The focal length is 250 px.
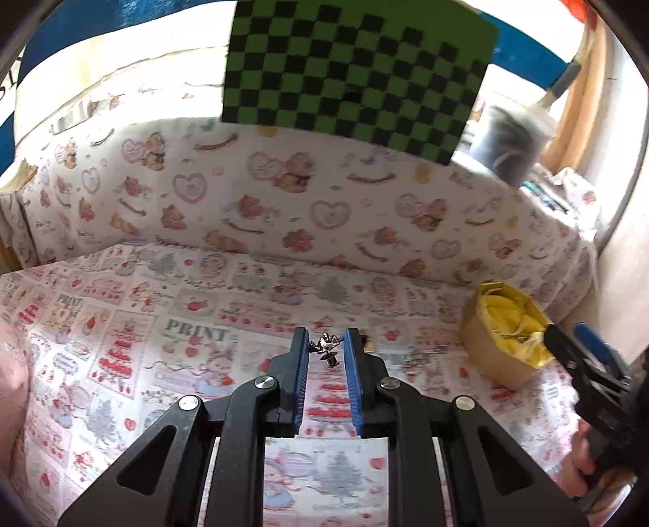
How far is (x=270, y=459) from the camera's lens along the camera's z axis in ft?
0.395

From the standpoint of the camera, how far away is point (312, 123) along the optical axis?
0.472 ft

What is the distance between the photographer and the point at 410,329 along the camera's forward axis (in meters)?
0.223

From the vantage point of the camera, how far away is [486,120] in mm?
193

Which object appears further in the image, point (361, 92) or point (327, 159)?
point (327, 159)

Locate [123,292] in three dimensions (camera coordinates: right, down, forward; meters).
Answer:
(-0.189, 0.021, 0.180)

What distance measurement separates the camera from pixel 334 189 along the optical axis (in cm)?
20.3

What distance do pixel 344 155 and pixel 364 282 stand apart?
130mm

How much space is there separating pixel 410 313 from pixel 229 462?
22.3cm

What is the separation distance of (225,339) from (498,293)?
30.0 cm

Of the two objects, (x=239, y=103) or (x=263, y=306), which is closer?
(x=239, y=103)

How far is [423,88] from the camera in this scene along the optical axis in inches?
4.77

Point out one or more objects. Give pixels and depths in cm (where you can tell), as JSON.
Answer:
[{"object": "thin chain", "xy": [422, 357]}, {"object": "box", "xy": [487, 357], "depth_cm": 18.7}]

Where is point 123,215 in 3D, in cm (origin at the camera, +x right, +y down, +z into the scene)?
(-21.9, -6.1, 20.4)

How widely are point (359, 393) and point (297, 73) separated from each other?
0.556 feet

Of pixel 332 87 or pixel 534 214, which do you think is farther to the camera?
pixel 534 214

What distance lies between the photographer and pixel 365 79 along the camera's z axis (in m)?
0.120

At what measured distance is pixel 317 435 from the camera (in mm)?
140
